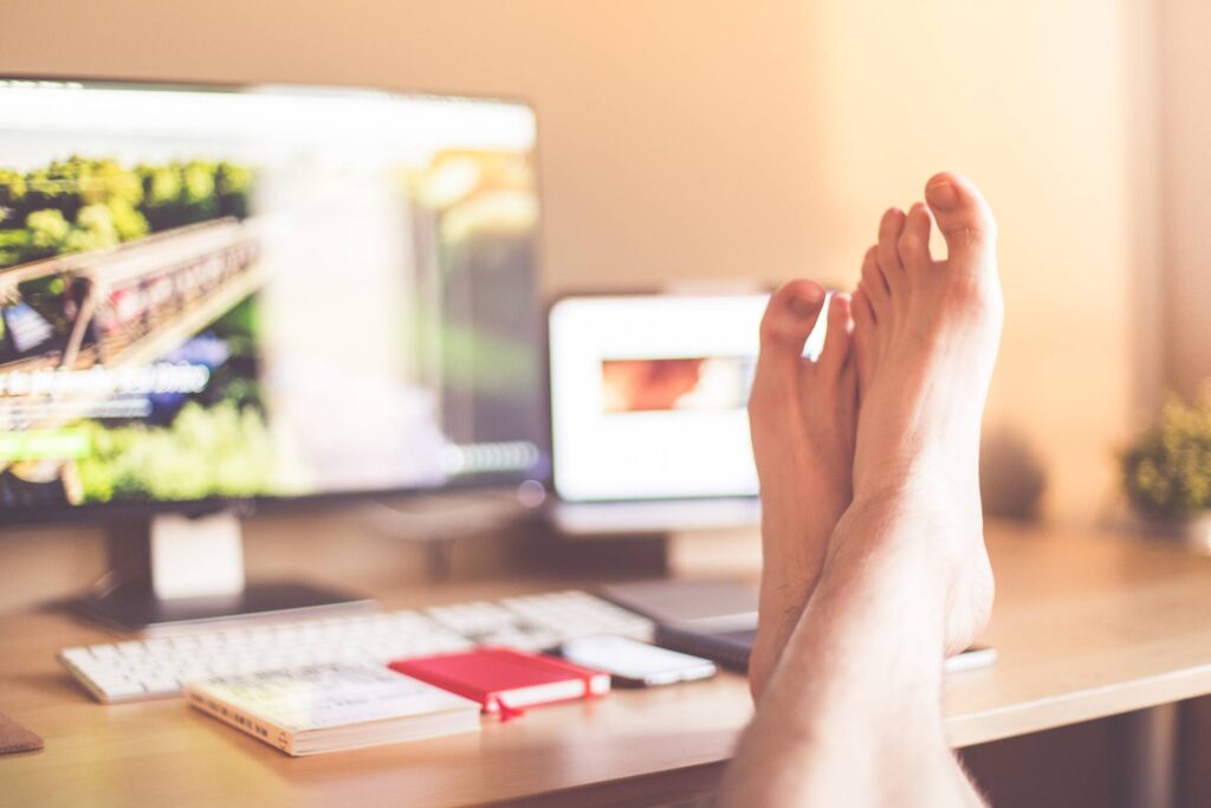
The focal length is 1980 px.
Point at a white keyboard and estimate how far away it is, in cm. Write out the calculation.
Pixel: (345, 644)
Edge pixels: (69, 667), (646, 619)
Size in the image = √((646 - 69)² + (667 - 619)²) = 579 px
Actual size ≈ 39.8 cm
Depth = focal length × actual size / size in the image = 1980 × 39.8 / 579 = 136.1 cm
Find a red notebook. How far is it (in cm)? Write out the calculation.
Pixel: (505, 677)
Edge pixels: (392, 667), (607, 687)
Size in the image = √((607 - 392)² + (687 - 667)²) = 216 px
Actual size ≈ 13.7 cm
Depth = focal length × actual size / size in the image = 1980 × 13.7 / 216 = 125.6 cm
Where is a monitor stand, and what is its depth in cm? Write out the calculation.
Pixel: (194, 581)
Edge pixels: (109, 573), (375, 605)
Size in the image = √((375 - 109)² + (605 - 573)²) = 268 px
Actual size ≈ 20.6 cm
Depth = focal length × actual size / size in the image = 1980 × 20.6 / 268 = 152.2 cm
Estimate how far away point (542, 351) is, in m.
1.630
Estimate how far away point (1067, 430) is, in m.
2.090
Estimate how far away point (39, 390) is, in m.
1.416
